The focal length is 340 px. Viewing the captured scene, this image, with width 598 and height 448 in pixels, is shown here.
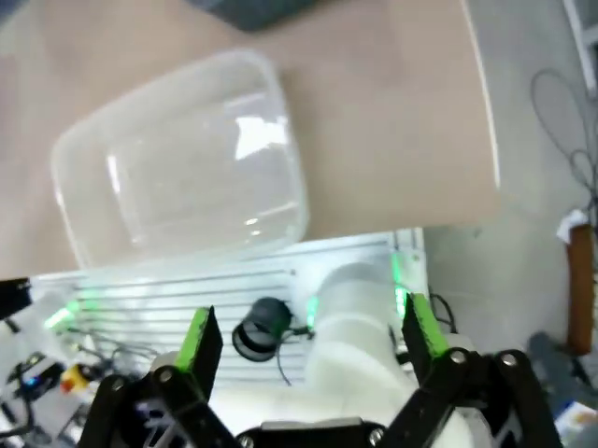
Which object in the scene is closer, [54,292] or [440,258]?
[54,292]

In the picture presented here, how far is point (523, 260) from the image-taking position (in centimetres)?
119.1

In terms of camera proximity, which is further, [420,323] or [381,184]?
[381,184]

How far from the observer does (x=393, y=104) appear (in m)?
0.365

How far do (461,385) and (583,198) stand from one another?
1.521 m

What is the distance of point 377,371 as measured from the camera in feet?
0.991

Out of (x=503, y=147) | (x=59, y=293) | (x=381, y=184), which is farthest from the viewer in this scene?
(x=503, y=147)

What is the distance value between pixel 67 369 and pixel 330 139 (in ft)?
3.137

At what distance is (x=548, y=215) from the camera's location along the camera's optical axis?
1.124m

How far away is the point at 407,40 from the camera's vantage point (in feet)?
1.119

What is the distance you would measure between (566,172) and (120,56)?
4.940ft

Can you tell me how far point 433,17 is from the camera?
326mm

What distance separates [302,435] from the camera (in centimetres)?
7.5

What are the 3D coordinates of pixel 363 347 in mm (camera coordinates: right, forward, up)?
(67, 339, -122)

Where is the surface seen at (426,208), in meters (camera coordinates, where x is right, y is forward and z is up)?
(0.152, 0.387, 0.027)

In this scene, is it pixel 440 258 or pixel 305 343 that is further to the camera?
pixel 440 258

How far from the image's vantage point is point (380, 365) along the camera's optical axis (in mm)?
308

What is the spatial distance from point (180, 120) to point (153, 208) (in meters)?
0.133

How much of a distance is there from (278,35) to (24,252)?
2.190ft

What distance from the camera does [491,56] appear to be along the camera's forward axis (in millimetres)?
1032

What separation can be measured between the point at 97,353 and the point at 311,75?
84.5 cm

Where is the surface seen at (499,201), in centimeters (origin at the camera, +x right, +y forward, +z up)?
(24.3, 36.4, 3.6)

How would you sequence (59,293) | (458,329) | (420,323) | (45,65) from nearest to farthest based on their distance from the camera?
(420,323) < (45,65) < (59,293) < (458,329)
